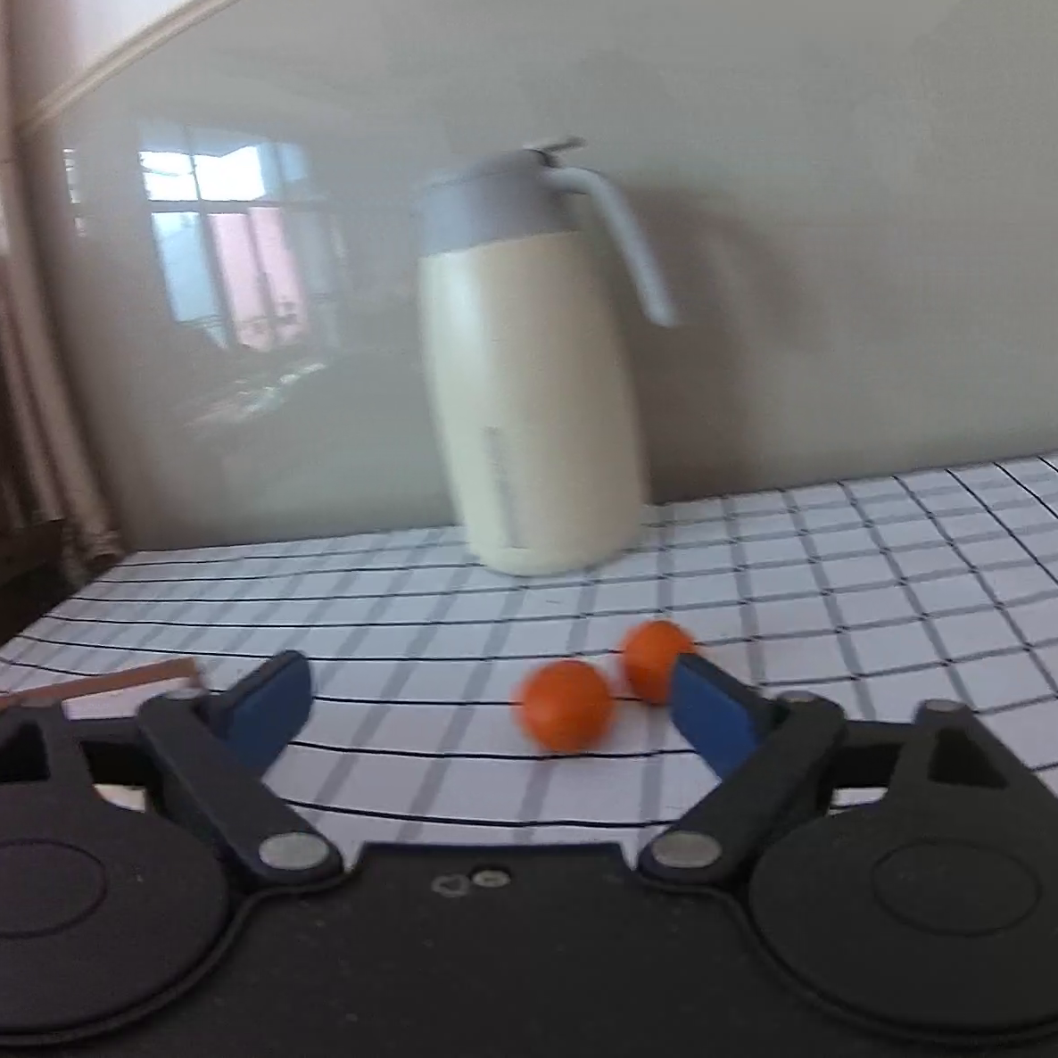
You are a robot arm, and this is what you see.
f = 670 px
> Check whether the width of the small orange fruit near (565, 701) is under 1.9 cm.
no
